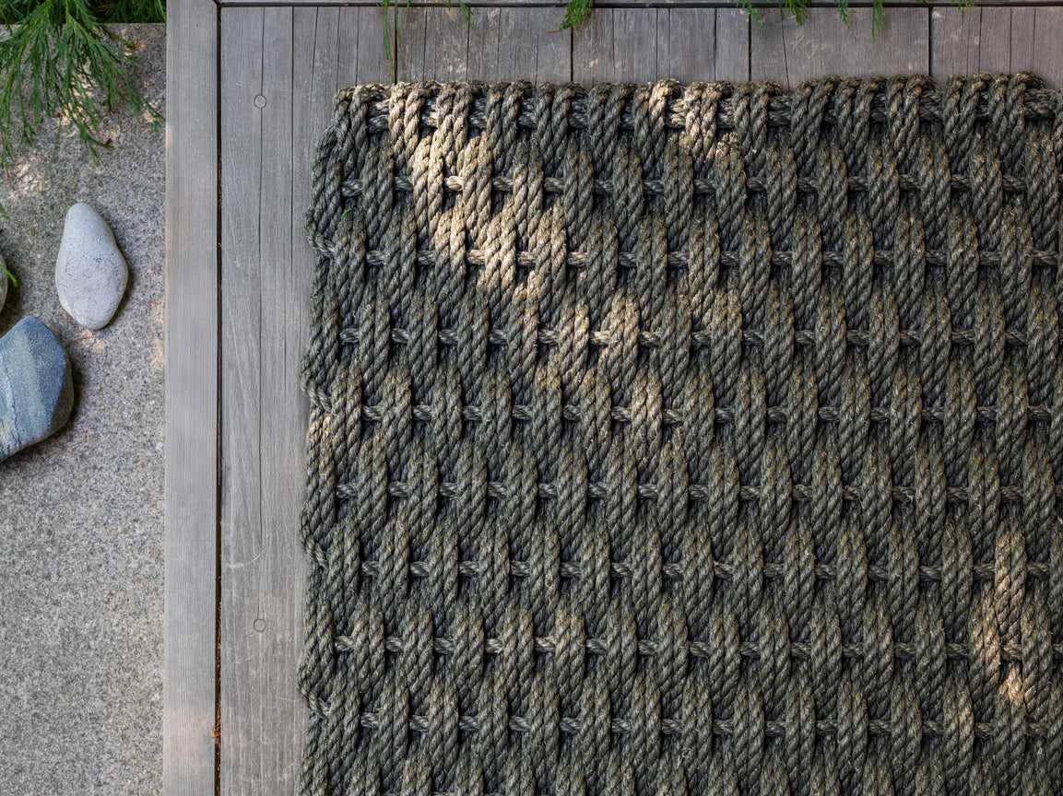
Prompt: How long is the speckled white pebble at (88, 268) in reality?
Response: Best guess, 10.5 cm.

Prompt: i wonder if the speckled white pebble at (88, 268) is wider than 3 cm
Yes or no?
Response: Yes

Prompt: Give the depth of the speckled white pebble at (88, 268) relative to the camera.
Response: The speckled white pebble at (88, 268) sits about 78.1 cm away.

